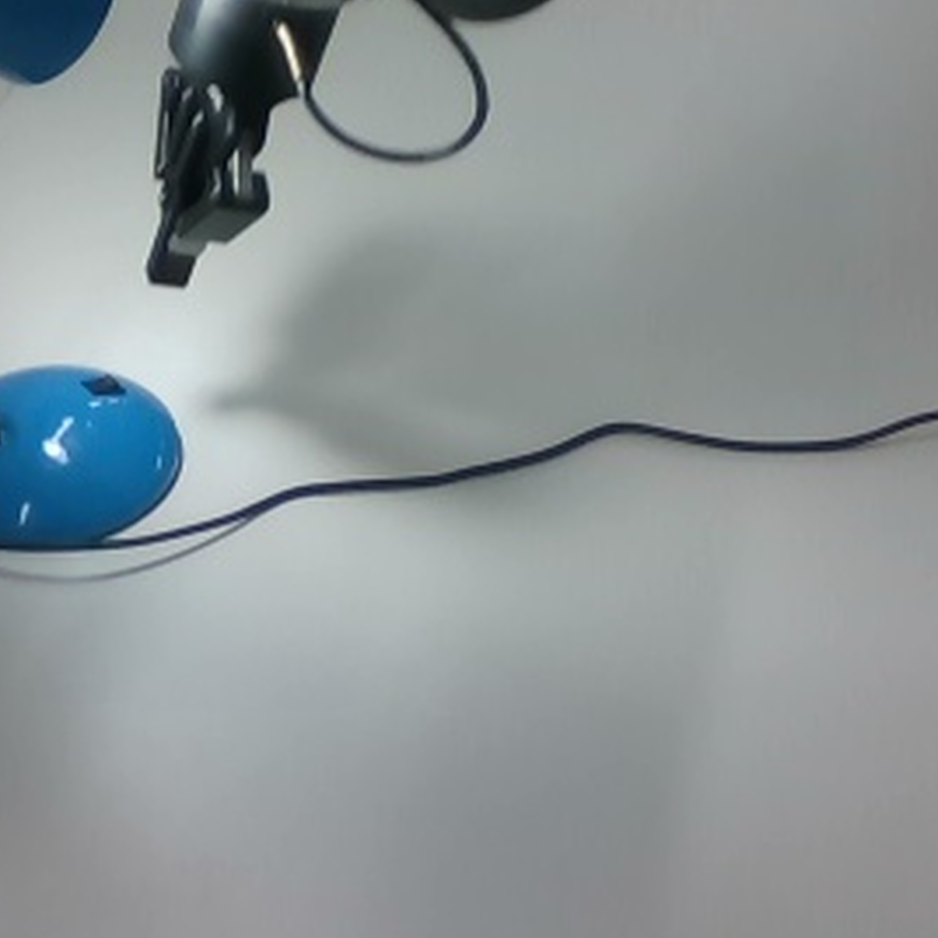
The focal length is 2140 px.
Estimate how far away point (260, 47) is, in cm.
98.6
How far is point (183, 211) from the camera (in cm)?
105.8
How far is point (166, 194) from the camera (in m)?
1.08
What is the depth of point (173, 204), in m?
1.06
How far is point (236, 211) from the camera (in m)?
1.01
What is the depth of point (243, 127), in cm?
101.0
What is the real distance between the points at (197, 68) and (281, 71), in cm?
3.9
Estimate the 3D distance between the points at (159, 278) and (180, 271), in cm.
1.3
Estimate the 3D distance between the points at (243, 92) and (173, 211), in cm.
8.9
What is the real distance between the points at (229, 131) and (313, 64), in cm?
5.1
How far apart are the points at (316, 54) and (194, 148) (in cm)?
7.7
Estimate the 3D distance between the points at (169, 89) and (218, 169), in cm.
8.0
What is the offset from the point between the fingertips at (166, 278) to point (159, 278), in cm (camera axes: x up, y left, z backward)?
0.0, 0.4, 1.1
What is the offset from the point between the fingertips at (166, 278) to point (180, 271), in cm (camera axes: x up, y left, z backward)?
0.3, -0.7, 1.7
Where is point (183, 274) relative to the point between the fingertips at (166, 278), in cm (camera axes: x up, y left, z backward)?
0.1, -0.9, 1.7
